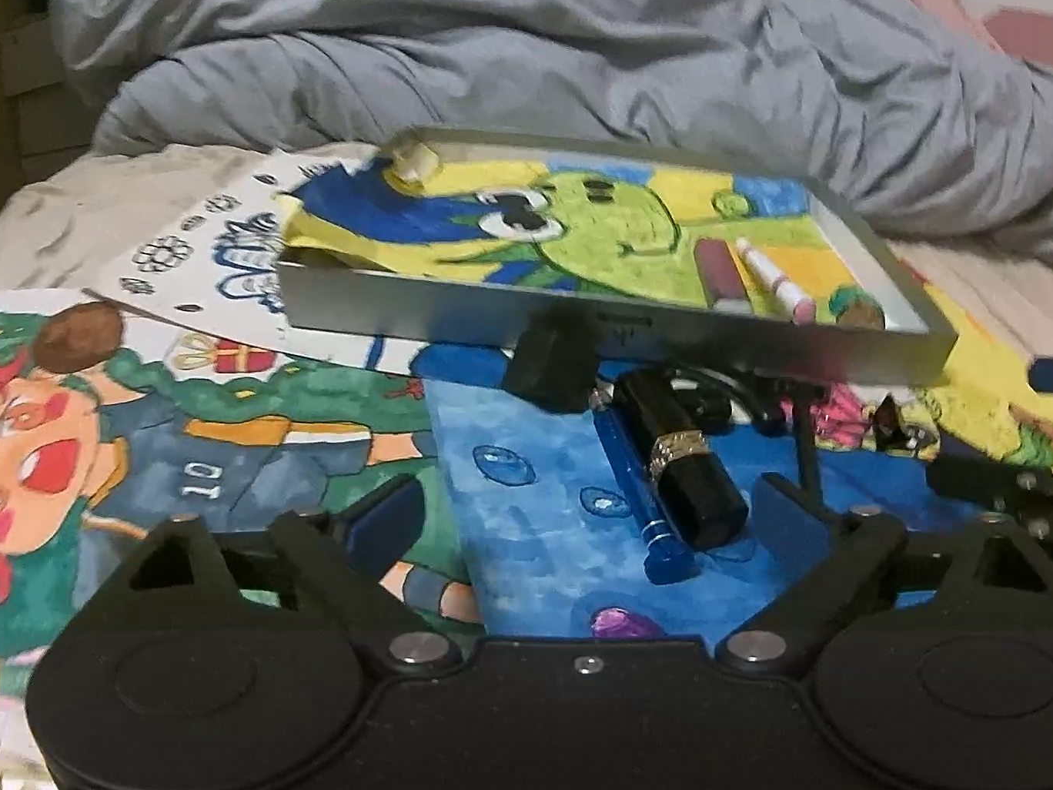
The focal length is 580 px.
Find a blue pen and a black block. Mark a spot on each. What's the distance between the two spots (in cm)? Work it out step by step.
Blue pen: pixel (646, 497), depth ~ 19.3 cm
Black block: pixel (551, 366), depth ~ 23.7 cm
Offset in the image plane ~ 5.6 cm
Depth offset = 23.7 - 19.3 = 4.4 cm
Distance = sqrt(offset in the image plane**2 + depth offset**2) = sqrt(5.6**2 + 4.4**2) = 7.1 cm
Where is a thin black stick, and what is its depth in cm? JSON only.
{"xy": [806, 444], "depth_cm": 22.2}
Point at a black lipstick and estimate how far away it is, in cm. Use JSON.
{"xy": [683, 465], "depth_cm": 19.5}
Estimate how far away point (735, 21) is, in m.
0.51
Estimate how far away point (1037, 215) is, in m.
0.49
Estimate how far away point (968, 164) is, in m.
0.44
